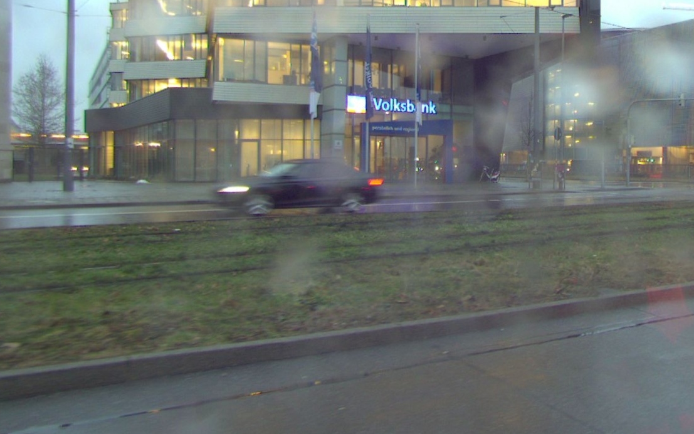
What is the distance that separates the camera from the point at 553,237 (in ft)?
34.3

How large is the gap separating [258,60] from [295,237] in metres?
28.3

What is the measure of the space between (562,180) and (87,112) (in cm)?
4249

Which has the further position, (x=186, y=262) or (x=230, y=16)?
(x=230, y=16)

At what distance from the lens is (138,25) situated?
56.3 m

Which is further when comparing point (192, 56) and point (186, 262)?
point (192, 56)

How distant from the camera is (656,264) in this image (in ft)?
24.4

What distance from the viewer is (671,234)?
1044 cm

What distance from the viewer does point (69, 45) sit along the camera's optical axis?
25365 mm

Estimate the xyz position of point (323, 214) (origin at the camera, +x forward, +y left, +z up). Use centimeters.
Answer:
(1530, 54, 8)

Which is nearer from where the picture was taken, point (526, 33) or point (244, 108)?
point (526, 33)

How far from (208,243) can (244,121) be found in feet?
98.0

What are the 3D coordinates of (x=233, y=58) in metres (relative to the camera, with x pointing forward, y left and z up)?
(36.75, 6.54, 8.92)

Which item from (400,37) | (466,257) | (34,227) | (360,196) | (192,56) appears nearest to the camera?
(466,257)

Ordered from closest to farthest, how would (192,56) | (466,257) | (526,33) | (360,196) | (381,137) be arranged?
(466,257) → (360,196) → (526,33) → (381,137) → (192,56)

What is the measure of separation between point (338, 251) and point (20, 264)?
3.97 metres

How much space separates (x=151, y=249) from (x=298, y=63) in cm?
2942

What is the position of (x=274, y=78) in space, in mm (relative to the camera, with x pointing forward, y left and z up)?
(37224, 4260, 7974)

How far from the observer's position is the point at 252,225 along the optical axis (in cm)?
1267

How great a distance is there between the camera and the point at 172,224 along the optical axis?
1338 centimetres

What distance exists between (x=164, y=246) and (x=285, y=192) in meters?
7.02

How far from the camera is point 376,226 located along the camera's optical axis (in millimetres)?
12332

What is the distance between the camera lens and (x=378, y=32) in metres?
35.5
